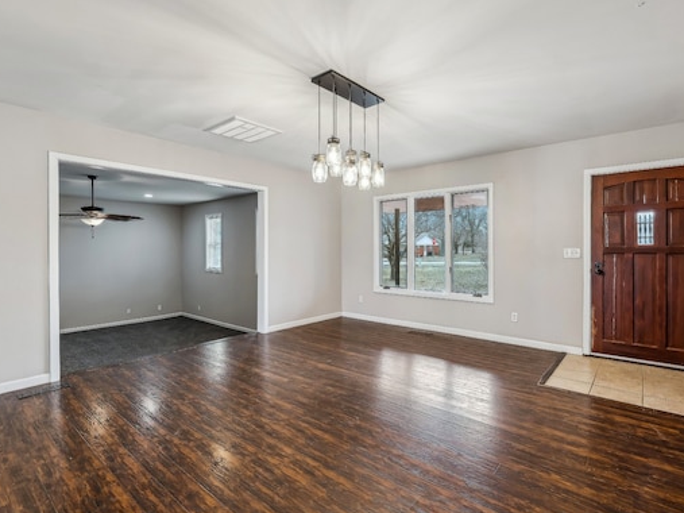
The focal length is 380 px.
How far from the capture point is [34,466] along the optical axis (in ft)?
7.55

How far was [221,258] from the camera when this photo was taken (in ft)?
24.9

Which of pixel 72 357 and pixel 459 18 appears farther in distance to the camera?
pixel 72 357

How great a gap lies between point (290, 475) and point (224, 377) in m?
1.93

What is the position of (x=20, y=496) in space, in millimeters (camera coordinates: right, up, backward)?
(-1698, -1266, -2026)

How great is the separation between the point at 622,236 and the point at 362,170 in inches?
131

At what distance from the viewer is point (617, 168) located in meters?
4.29

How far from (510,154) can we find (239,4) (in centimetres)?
414

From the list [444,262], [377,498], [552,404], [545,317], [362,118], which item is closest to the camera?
[377,498]

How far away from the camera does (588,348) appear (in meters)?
4.52

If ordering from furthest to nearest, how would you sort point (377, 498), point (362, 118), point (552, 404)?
point (362, 118), point (552, 404), point (377, 498)

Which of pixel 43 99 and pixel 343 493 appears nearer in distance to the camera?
pixel 343 493

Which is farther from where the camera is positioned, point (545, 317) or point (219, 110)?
point (545, 317)

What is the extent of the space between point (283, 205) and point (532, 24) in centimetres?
437

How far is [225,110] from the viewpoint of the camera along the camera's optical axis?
3.58m

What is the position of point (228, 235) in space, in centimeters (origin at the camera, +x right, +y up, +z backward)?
(-221, 41, -740)

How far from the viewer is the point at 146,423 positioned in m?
2.85

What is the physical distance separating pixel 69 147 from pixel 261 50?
258cm

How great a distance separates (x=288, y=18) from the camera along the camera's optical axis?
216cm

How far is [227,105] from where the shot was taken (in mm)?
3478

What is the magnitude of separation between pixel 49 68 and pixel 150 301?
6127mm

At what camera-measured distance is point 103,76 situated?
291cm

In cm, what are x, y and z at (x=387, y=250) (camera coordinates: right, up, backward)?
(80, 11, -651)
